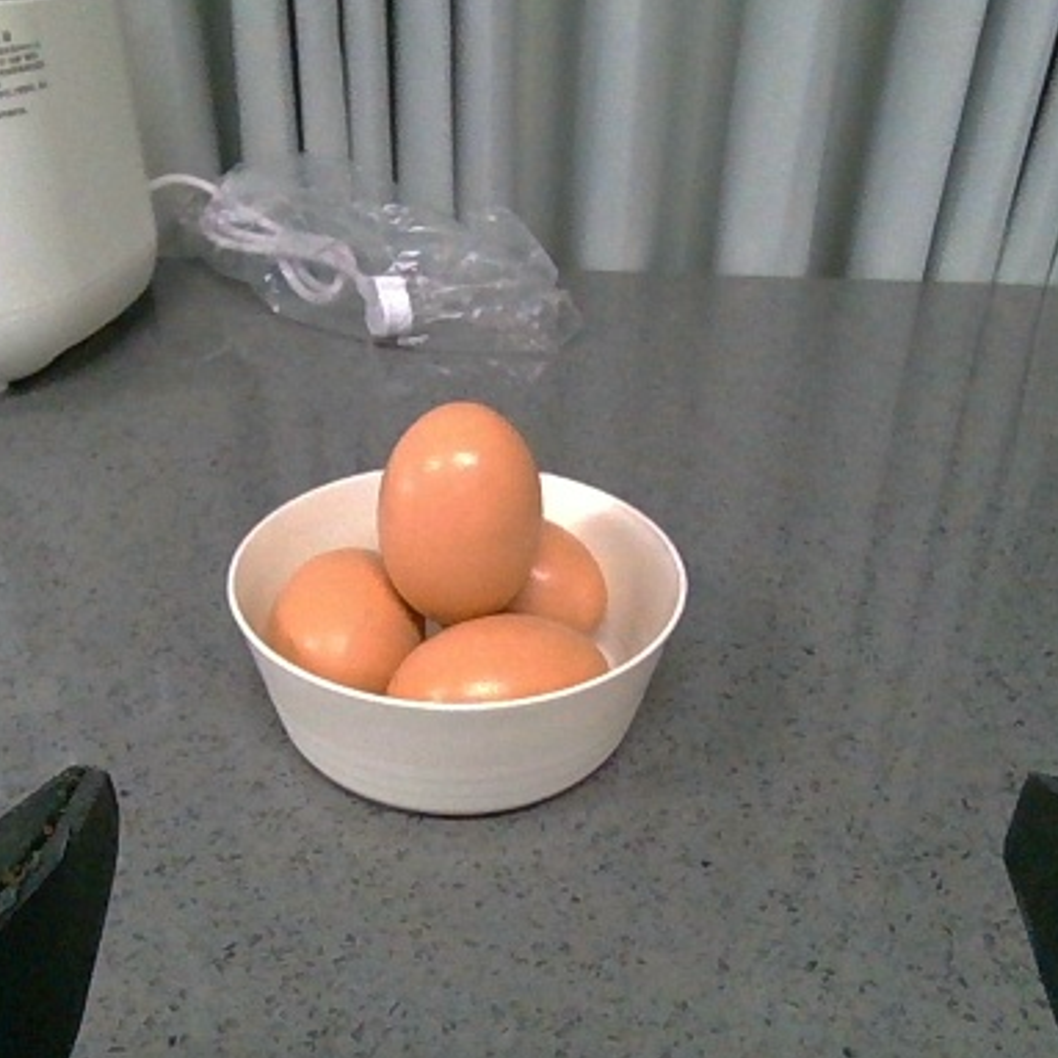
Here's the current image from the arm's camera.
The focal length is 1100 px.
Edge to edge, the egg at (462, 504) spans 40 millimetres.
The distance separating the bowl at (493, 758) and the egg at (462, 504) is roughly 60 millimetres.
